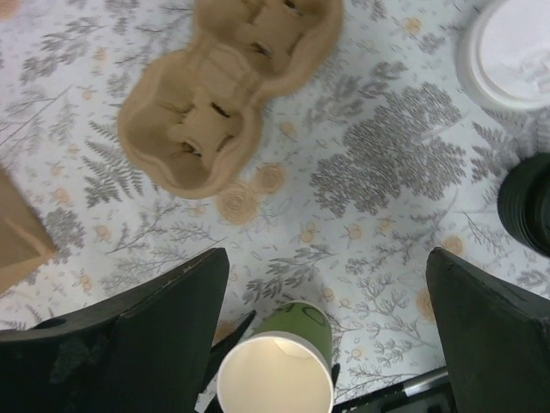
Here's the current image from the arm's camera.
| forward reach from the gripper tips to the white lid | 7 inches. |
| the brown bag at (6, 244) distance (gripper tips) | 15 inches. |
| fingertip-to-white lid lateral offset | Right 6 inches. |
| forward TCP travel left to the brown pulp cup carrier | 9 inches. |
